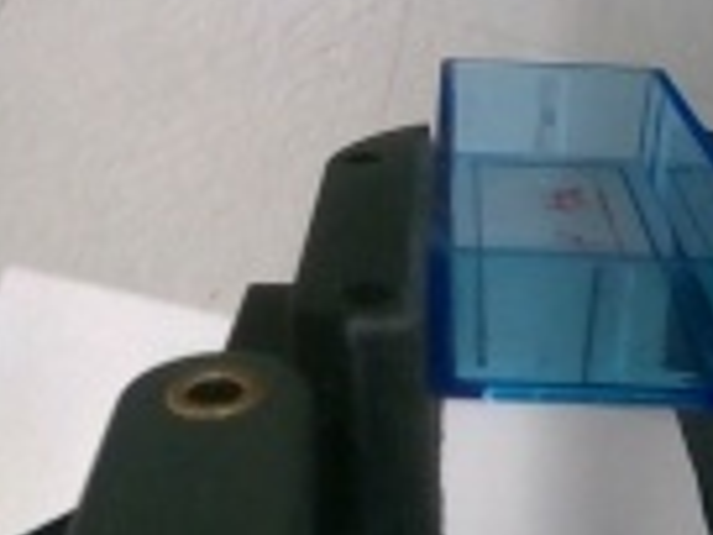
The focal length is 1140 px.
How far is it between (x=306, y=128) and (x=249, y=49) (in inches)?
1.06

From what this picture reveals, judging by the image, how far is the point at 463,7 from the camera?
30.6cm

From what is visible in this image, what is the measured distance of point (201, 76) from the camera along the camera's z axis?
0.892ft

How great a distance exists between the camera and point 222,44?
0.279 meters

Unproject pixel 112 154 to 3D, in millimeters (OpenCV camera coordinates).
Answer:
(-52, -24, 253)

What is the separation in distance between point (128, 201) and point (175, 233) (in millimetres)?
12

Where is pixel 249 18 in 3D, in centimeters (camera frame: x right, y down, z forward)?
(-2.5, -6.1, 28.6)

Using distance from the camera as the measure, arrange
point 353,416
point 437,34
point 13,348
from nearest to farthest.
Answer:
point 353,416 < point 13,348 < point 437,34

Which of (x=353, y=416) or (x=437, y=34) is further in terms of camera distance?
(x=437, y=34)

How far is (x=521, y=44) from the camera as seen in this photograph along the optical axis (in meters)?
0.301

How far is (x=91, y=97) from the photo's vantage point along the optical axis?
262 mm

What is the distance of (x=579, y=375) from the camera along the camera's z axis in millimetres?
88

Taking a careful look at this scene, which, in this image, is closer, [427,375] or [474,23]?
[427,375]

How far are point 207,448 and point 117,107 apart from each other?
197 millimetres

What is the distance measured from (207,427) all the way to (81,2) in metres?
0.221

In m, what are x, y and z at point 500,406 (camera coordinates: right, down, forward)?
(0.030, 0.029, 0.232)

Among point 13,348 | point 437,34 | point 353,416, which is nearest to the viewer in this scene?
point 353,416

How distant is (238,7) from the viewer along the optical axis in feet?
0.945

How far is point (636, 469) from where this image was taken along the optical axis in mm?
229

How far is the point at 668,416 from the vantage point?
23.8 cm

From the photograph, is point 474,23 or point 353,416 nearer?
point 353,416

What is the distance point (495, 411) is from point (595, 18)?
5.29 inches
